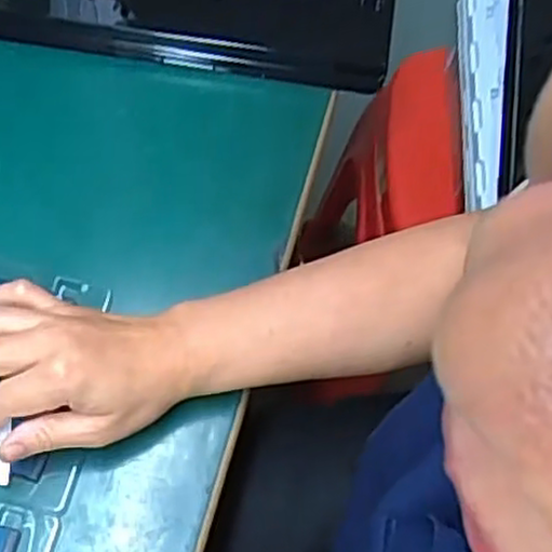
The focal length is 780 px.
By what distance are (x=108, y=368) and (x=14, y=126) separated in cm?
23.0

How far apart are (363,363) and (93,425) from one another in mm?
169

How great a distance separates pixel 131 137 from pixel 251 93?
0.09 m

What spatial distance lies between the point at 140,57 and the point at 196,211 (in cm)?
11.9

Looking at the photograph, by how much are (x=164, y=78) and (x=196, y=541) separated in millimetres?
336

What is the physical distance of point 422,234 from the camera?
50.4 centimetres

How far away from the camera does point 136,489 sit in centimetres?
45.0

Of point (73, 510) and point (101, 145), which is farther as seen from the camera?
point (101, 145)

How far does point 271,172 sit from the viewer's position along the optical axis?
578 millimetres

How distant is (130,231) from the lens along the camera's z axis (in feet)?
1.81

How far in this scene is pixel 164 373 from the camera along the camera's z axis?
1.428 feet

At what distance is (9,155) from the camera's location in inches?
21.67

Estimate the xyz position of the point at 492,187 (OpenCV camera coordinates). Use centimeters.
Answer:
(18.9, -7.5, 75.1)

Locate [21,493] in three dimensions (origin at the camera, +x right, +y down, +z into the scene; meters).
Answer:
(-0.150, 0.127, 0.436)

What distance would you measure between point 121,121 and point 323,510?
0.32 m

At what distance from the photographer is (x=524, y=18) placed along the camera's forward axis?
2.764ft

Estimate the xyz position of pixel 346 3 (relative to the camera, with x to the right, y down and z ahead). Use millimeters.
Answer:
(47, -193, 613)

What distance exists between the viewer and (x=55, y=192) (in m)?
0.55

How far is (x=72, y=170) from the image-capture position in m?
0.56
